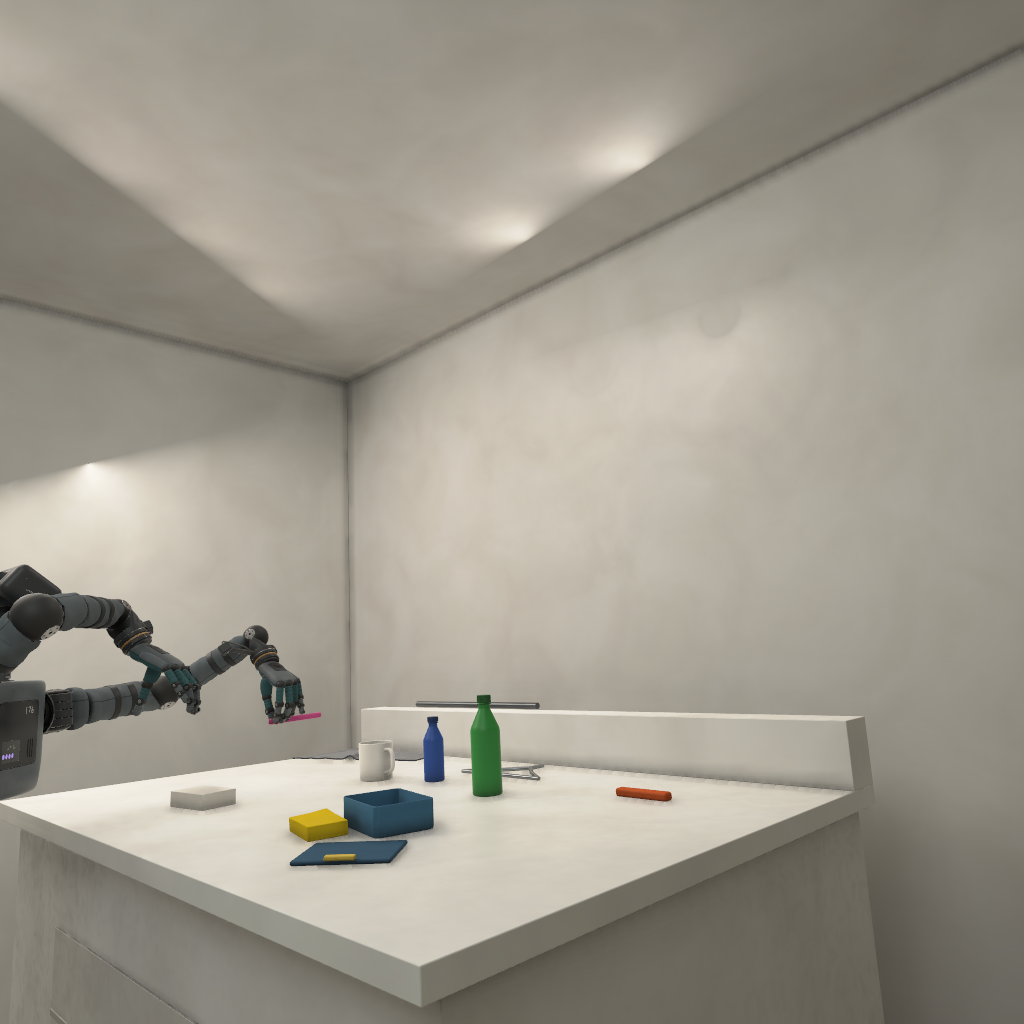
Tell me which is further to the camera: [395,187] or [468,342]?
[468,342]

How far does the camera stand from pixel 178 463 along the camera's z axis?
10.587ft

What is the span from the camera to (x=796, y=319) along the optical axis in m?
2.23

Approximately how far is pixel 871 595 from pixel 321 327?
234.3 cm

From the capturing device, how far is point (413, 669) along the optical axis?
331.2 cm

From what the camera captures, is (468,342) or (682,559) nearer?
(682,559)

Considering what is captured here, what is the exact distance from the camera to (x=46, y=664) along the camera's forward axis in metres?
2.77

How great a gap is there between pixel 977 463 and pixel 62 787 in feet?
9.99

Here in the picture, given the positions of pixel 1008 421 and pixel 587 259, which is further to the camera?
pixel 587 259

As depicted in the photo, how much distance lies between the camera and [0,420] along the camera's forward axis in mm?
2793

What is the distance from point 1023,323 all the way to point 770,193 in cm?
83.1

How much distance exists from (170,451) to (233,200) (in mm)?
1253

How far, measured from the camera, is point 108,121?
1.97 meters

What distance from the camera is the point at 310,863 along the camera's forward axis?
3.978 feet

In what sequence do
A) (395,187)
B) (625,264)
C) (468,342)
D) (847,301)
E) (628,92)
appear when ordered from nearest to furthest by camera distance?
(628,92)
(847,301)
(395,187)
(625,264)
(468,342)

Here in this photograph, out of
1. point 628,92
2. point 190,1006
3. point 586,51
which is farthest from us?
point 628,92

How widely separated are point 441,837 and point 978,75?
2.18 m

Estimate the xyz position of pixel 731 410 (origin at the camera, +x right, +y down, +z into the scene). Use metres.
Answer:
(0.663, -0.307, 2.347)

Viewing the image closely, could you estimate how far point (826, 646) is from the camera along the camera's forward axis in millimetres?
2079

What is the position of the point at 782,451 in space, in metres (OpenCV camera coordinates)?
(0.773, -0.173, 2.219)

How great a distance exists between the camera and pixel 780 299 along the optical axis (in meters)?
2.27

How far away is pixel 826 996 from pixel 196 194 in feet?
8.29

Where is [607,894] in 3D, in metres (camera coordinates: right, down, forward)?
(0.125, 0.499, 1.013)
